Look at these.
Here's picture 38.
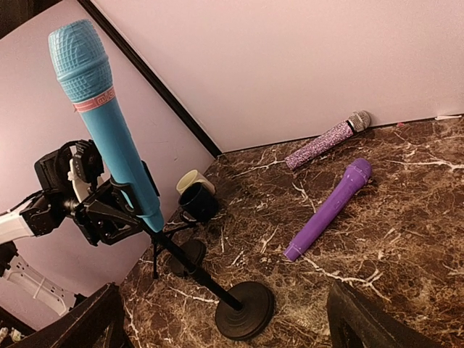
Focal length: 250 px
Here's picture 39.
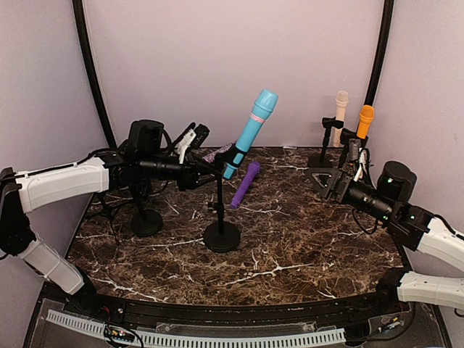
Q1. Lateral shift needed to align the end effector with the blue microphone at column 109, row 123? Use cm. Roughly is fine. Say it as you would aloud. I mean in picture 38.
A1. Left ten centimetres.

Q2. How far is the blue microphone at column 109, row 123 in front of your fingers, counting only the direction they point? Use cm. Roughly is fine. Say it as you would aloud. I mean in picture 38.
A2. Thirteen centimetres.

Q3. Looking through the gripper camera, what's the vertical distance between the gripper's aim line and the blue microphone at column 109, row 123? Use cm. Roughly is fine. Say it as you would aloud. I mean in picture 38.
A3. Up four centimetres.

